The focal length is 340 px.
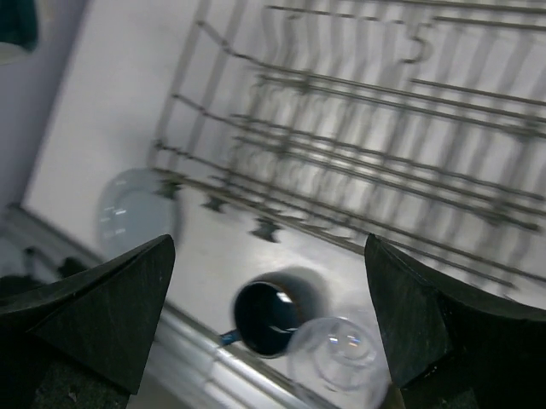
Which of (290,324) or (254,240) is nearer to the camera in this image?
(290,324)

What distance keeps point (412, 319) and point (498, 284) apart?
0.907ft

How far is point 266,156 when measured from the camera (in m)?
0.41

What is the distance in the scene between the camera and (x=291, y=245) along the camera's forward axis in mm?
398

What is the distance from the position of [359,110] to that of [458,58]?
110mm

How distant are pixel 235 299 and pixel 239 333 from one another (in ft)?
0.12

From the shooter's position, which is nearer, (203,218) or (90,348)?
(90,348)

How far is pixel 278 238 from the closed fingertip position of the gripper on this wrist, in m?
0.26

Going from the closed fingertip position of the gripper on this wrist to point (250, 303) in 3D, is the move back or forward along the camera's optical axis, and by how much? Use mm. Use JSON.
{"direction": "forward", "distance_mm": 223}

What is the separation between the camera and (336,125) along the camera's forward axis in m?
0.39

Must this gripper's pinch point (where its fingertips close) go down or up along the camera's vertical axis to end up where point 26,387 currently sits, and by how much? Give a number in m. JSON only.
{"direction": "down", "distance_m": 0.019}

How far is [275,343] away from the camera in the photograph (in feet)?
1.17

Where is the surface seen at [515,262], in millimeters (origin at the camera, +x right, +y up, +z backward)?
(218, -55, -306)

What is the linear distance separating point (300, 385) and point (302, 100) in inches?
13.14

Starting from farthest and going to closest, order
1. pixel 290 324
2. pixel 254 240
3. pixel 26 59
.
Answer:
pixel 26 59, pixel 254 240, pixel 290 324

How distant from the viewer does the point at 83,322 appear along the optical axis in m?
0.08

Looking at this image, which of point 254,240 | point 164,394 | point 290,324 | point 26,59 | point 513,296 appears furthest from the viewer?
point 26,59

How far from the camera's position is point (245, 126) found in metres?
0.43

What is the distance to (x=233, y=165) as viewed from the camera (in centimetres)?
43.3

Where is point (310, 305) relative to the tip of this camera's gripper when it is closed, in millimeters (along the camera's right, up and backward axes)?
(39, -93, -214)

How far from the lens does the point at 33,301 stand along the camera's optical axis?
7.7cm

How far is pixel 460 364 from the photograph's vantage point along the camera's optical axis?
0.229ft

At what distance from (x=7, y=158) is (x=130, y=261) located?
2.125 feet

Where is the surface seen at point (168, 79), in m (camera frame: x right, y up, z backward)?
(-0.165, 0.182, -0.494)

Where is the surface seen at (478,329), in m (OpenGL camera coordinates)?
(0.038, -0.024, -0.063)

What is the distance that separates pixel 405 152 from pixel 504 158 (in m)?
0.09

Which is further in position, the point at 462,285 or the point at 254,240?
the point at 254,240
